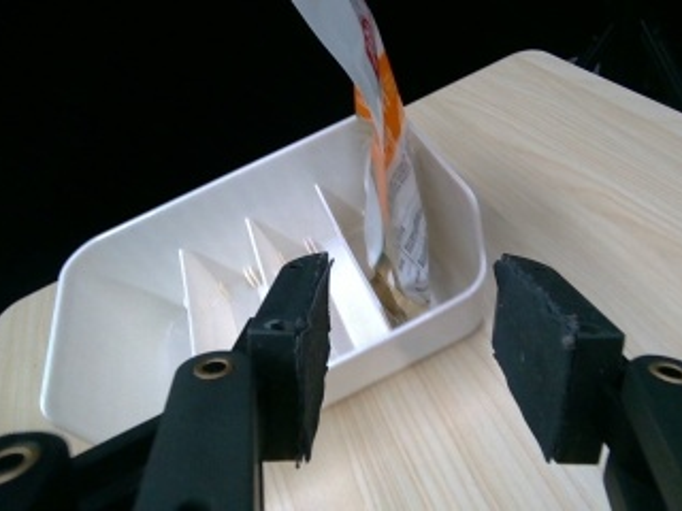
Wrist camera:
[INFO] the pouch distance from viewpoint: 0.239 metres
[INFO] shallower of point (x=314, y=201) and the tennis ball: Can't see any tennis ball
